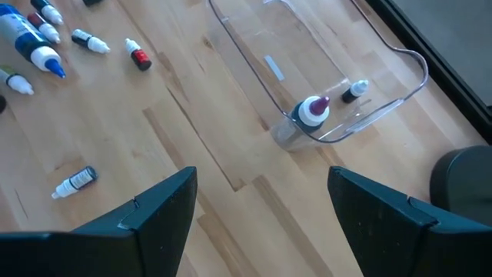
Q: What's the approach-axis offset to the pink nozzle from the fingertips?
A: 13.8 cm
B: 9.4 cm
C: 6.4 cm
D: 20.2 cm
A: A
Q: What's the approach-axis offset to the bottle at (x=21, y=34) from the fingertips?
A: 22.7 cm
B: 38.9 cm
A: A
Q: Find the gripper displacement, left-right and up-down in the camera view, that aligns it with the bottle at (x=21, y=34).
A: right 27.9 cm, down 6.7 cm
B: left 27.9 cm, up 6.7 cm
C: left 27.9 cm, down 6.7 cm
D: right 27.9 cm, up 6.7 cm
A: B
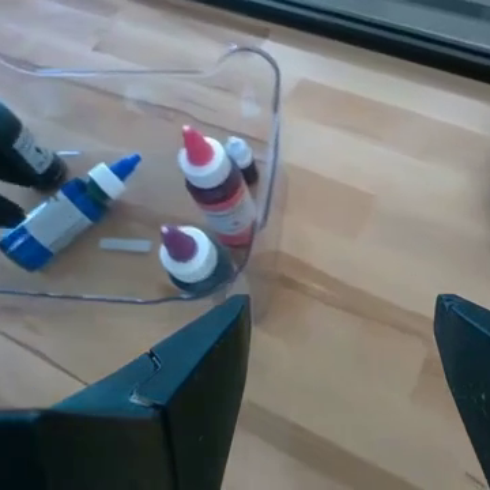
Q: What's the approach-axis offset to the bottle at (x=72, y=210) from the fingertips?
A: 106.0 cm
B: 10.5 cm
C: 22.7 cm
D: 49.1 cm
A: C
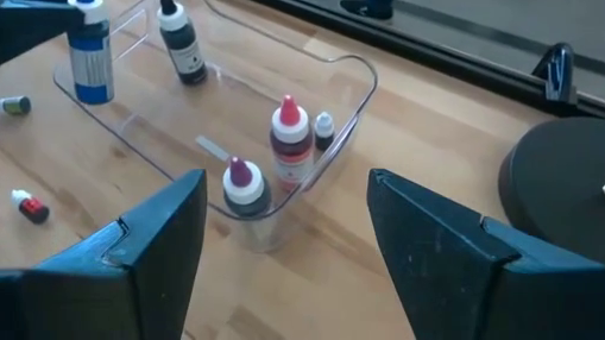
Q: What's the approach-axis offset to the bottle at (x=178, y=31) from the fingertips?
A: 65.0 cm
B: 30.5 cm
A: B
